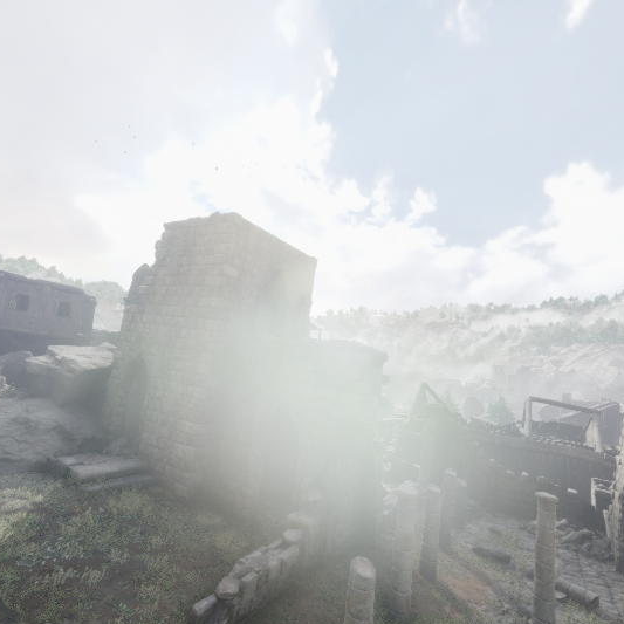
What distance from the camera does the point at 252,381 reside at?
13.9 m

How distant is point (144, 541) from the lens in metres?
9.99

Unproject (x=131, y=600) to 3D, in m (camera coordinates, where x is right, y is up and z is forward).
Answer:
(-3.71, -5.96, 7.94)

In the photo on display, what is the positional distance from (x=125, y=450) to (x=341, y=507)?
881cm

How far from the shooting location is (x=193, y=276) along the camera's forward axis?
15069 mm

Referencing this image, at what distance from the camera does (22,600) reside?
740 cm

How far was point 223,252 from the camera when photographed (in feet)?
47.0

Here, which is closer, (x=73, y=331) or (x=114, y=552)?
(x=114, y=552)

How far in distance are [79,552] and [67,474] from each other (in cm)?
506

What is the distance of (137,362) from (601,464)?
3003 cm

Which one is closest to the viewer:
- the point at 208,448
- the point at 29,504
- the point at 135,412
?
the point at 29,504

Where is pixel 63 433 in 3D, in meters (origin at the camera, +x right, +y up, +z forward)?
(-9.58, -4.73, 14.95)

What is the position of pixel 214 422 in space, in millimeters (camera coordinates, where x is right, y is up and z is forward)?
(-3565, -4084, 14036)

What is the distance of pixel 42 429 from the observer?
14.6 m

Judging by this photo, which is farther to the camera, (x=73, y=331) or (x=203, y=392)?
(x=73, y=331)

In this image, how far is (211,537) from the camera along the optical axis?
11079mm

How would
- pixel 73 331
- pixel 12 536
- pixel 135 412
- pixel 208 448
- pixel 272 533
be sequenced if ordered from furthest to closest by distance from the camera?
pixel 73 331 > pixel 135 412 > pixel 208 448 > pixel 272 533 > pixel 12 536

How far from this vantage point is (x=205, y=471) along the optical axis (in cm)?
1375

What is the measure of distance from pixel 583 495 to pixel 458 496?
13.4m

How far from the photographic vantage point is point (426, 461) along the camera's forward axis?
23.8 m

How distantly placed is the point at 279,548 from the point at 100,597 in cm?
411

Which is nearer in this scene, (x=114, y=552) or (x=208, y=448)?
(x=114, y=552)

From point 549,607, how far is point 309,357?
1036cm
